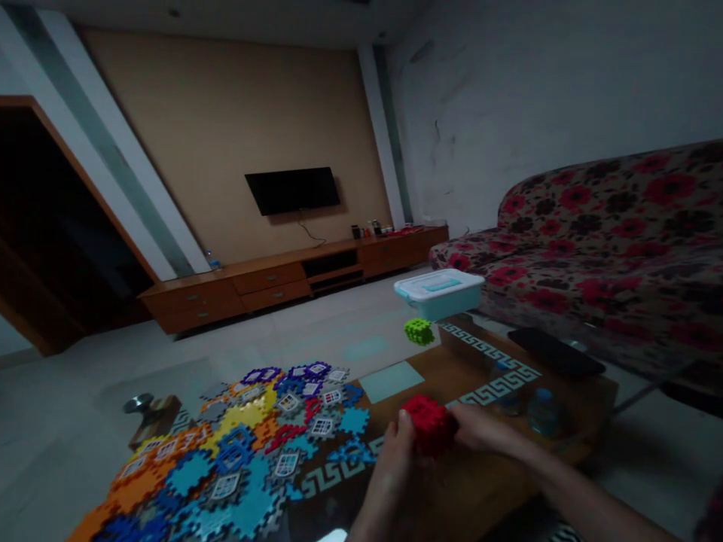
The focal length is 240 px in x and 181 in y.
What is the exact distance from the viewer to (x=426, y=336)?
2.009ft

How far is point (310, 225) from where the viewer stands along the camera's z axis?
92.80 inches

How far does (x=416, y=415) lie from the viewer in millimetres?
347

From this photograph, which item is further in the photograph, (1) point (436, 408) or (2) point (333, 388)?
(2) point (333, 388)

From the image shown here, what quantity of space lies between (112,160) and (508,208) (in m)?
2.52

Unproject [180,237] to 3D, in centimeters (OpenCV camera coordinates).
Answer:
(-139.4, -34.2, 185.7)

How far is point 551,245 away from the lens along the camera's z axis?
4.425ft

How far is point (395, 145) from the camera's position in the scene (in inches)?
89.33

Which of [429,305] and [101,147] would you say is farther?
[101,147]

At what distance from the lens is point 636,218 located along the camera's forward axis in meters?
1.05

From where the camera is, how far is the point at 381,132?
2188mm

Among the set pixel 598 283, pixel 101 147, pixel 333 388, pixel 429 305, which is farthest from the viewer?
pixel 101 147

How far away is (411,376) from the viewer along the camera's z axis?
20.43 inches

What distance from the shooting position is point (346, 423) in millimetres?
435

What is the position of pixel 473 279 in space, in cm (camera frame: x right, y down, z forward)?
(34.9, 3.4, 73.8)

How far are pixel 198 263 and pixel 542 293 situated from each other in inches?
94.07

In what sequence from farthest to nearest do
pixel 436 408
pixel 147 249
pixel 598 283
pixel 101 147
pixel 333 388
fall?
pixel 147 249 > pixel 101 147 > pixel 598 283 > pixel 333 388 > pixel 436 408

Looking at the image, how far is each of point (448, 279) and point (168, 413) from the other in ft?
3.10

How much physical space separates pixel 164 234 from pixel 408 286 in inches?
79.06

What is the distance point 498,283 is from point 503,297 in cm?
9.6

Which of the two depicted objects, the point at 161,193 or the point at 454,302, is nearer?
the point at 454,302

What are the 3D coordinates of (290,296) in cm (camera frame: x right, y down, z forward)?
(-60.0, 28.2, 203.0)

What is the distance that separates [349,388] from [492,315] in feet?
3.41
